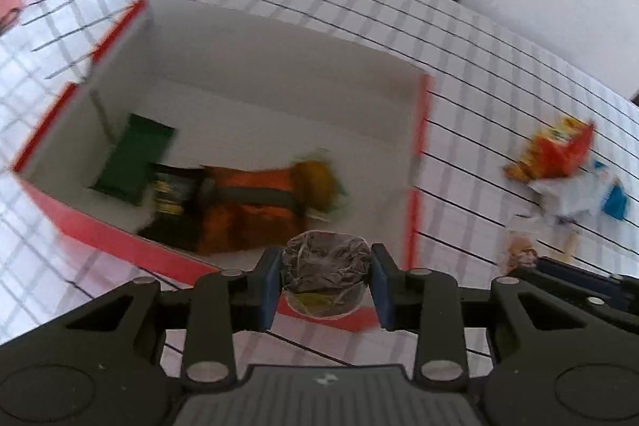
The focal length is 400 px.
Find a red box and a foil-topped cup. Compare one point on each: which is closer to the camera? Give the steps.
Red box: at (409, 174), depth ≈ 29.0 cm
Foil-topped cup: at (327, 272), depth ≈ 13.5 cm
Compare the depths: 13.5 < 29.0
Closer to the camera: foil-topped cup
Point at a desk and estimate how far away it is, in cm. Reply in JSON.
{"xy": [516, 80], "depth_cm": 53.2}
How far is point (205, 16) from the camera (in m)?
0.34
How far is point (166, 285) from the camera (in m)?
0.30
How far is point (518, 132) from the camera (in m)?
0.47
